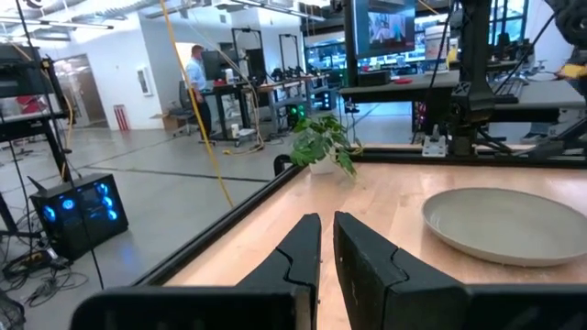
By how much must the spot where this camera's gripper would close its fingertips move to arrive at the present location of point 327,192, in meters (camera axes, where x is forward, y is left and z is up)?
(0.498, -0.055, -0.030)

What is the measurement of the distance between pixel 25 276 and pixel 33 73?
1.358 metres

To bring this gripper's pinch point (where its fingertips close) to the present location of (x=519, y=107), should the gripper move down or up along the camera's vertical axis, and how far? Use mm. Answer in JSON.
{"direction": "up", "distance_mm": 203}

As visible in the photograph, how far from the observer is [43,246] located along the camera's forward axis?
2018 millimetres

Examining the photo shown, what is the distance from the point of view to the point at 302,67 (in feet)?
16.555

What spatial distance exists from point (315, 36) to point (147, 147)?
3386 millimetres

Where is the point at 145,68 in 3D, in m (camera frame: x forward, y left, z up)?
(5.063, 2.585, 1.715)

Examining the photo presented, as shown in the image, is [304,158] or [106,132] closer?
[304,158]

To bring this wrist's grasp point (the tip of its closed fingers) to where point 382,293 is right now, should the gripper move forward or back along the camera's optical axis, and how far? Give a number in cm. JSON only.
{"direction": "back", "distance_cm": 5.0}

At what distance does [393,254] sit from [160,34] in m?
6.026

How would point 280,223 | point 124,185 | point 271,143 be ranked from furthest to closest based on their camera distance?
point 271,143 > point 124,185 > point 280,223

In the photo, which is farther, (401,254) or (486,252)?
(486,252)

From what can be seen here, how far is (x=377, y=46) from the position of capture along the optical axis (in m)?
1.242

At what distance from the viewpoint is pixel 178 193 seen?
9.388 feet

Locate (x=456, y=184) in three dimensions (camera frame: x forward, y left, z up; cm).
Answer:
(57.0, -31.0, -3.2)

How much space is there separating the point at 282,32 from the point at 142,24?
231.6 centimetres

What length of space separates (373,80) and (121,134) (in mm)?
5395

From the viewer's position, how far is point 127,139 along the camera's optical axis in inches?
204.89

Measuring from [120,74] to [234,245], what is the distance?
574.4 centimetres

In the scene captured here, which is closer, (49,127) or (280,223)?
(280,223)

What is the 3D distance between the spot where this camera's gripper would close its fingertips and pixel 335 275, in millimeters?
286

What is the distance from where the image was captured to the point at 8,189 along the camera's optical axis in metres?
2.869

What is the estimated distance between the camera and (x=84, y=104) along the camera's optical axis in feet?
16.597

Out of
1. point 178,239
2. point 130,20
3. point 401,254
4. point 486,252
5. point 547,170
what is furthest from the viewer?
point 130,20

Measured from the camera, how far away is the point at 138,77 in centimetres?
512.5

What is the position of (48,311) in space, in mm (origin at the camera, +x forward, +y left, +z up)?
(1566, 1320, -763)

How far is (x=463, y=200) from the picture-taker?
1.572 feet
